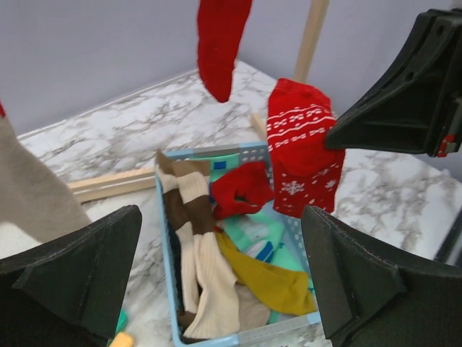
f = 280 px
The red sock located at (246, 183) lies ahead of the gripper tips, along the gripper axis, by 0.23 m.
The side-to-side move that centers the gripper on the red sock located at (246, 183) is 0.03 m right.
